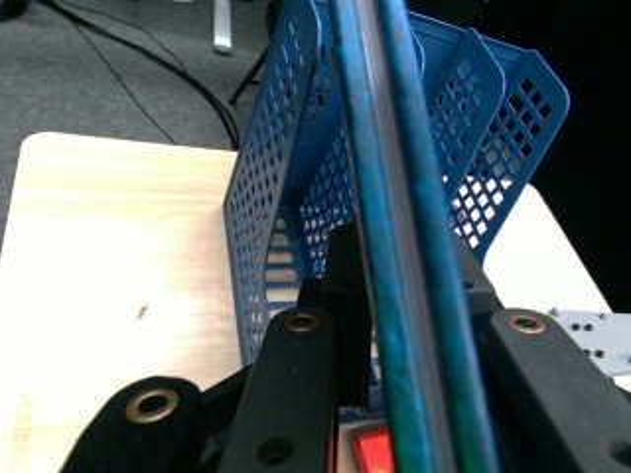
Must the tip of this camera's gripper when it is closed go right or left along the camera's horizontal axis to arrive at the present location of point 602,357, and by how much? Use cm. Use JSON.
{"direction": "right", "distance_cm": 14.3}

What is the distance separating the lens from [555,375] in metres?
0.058

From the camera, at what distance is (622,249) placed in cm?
123.3

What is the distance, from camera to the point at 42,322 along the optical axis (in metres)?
0.375

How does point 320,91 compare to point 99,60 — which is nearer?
point 320,91

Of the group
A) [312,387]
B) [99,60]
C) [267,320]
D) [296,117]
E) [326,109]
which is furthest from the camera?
[99,60]

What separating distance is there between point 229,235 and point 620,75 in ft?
4.560

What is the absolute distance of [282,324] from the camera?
0.253 ft

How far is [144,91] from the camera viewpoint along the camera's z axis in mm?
1404

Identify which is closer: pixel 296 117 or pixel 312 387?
pixel 312 387

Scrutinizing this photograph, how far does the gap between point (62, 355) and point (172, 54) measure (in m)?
1.428

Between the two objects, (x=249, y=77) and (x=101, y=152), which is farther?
(x=249, y=77)

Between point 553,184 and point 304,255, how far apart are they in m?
1.343

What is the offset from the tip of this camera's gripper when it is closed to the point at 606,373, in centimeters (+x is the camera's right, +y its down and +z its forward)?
(14.1, 6.9, 11.0)

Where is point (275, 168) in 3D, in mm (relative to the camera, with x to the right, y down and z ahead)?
(-31, -53, 341)

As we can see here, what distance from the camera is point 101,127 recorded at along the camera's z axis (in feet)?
4.165

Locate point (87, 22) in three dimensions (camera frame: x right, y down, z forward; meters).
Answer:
(-0.753, -0.712, 1.486)

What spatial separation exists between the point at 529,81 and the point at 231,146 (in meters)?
1.106

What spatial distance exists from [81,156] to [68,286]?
156 mm

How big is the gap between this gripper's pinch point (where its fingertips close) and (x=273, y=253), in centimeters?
38.6

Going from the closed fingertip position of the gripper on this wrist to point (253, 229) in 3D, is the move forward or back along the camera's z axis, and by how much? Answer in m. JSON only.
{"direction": "forward", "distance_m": 0.284}

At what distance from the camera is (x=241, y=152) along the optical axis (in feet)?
1.436

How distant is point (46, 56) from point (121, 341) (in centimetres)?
131.0

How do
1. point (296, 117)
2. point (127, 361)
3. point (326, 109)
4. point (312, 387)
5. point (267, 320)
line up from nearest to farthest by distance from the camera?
point (312, 387), point (296, 117), point (267, 320), point (127, 361), point (326, 109)

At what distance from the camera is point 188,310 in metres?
0.422

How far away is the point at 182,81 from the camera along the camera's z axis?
4.886ft

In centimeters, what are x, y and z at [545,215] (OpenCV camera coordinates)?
(41.4, -3.7, 73.6)
